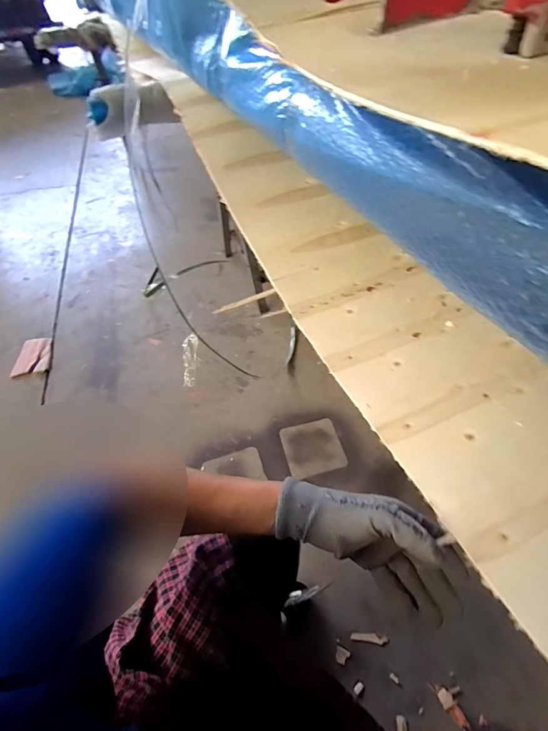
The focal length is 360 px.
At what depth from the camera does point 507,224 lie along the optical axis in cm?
24.9

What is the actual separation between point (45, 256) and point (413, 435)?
1.978m

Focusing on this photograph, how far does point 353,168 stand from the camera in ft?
1.263

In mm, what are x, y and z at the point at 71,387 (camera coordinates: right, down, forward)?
(-695, 74, 1228)

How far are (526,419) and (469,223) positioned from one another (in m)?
0.243

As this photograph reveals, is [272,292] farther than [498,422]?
Yes

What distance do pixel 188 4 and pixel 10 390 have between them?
3.804ft

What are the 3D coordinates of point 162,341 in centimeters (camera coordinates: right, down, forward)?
(-41.8, -9.0, 133.9)

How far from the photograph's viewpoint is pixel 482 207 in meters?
0.262

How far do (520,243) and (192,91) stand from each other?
103.0 cm

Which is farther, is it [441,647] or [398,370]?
[441,647]

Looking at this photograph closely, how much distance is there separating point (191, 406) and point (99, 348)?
18.27 inches

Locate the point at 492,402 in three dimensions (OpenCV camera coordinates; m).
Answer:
(0.256, 0.043, 0.420)

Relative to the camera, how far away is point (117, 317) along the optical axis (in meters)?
1.444

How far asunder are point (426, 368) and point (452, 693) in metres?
0.672

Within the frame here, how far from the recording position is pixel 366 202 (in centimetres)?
38.5

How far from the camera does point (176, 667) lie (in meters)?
0.379

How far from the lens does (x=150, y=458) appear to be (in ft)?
3.501

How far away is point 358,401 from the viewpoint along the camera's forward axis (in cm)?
44.9

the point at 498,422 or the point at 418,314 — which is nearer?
the point at 498,422

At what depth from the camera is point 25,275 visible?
166.5 centimetres

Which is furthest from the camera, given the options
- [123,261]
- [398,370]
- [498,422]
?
[123,261]

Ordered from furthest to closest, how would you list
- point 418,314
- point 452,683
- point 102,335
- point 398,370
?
point 102,335
point 452,683
point 418,314
point 398,370
